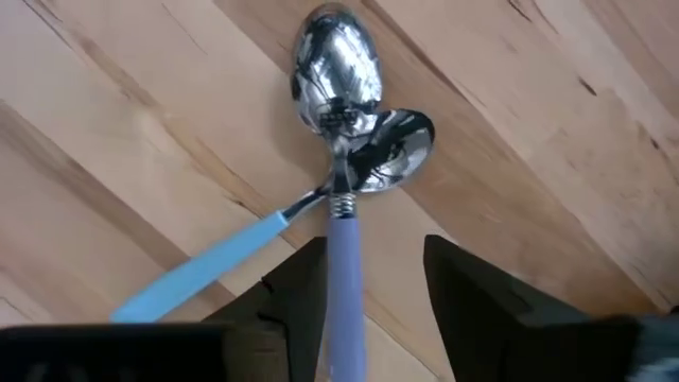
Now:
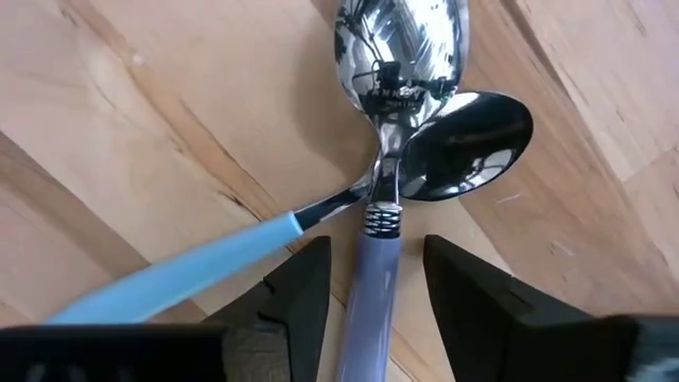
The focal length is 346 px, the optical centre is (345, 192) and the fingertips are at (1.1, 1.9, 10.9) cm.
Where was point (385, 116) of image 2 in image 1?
[334, 131]
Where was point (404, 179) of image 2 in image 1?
[353, 175]
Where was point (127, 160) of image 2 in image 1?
[166, 183]
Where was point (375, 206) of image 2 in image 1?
[335, 196]
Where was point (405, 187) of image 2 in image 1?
[355, 181]
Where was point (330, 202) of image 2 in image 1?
[305, 199]
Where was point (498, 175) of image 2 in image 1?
[418, 167]
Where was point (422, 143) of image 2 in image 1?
[362, 148]
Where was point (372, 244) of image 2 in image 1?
[338, 224]
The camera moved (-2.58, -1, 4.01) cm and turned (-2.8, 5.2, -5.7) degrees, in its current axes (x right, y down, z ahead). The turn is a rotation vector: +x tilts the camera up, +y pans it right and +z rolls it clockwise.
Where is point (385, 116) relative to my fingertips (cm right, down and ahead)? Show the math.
Match in image 1: (334, 131)
Lens distortion: small
With the camera's turn undone = (334, 131) rotated by (2.8, -5.2, 5.7) degrees = (309, 111)
Disparity in x = 309 - 385 = -76 px
Pixels from centre = 309 - 345 = -36 px
Depth = (focal length · move right - pixels from centre · move ahead) / disparity = (346 · (-2.58) - (-36) · 4.01) / (-76) = (-892.68 - (-144.36)) / (-76) = -748.32 / (-76) = 9.8 cm
Right of the camera = (x - centre x) · depth / focal length = (385 - 345) · 9.8 / 346 = 1.1 cm
Down from the camera = (y - centre y) · depth / focal length = (116 - 192) · 9.8 / 346 = -2.2 cm
Offset = (right, down, depth) - fingertips = (1.1, -2.2, 9.8) - (1.1, 1.9, 10.9) = (0.0, -4.1, -1.1) cm
Between the fingers? no
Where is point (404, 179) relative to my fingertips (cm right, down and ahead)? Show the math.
Match in image 1: (353, 175)
Lens distortion: small
With the camera's turn undone = (353, 175) rotated by (2.8, -5.2, 5.7) degrees = (324, 157)
Disparity in x = 324 - 404 = -80 px
Pixels from centre = 324 - 345 = -21 px
Depth = (focal length · move right - pixels from centre · move ahead) / disparity = (346 · (-2.58) - (-21) · 4.01) / (-80) = (-892.68 - (-84.21)) / (-80) = -808.47 / (-80) = 10.1 cm
Right of the camera = (x - centre x) · depth / focal length = (404 - 345) · 10.1 / 346 = 1.7 cm
Down from the camera = (y - centre y) · depth / focal length = (179 - 192) · 10.1 / 346 = -0.4 cm
Offset = (right, down, depth) - fingertips = (1.7, -0.4, 10.1) - (1.1, 1.9, 10.9) = (0.6, -2.3, -0.8) cm
Between the fingers? no
